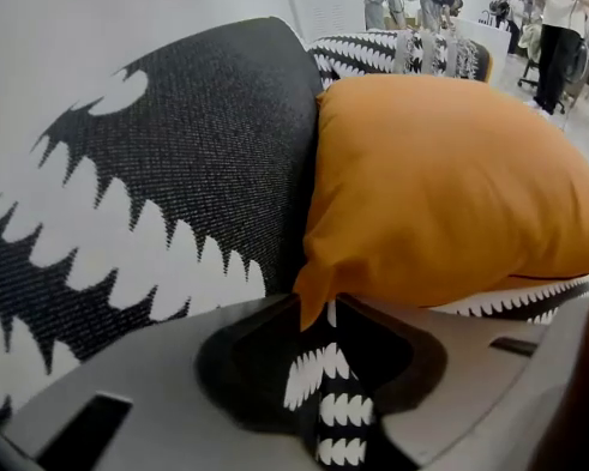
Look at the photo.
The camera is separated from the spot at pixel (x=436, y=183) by 10.5 centimetres.
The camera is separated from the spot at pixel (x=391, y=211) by 11.3 centimetres.
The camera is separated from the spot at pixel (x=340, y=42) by 24.8 centimetres.
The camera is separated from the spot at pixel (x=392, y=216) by 11.3 centimetres.
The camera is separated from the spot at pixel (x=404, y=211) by 11.1 centimetres.
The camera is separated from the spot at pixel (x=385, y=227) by 11.3 centimetres.
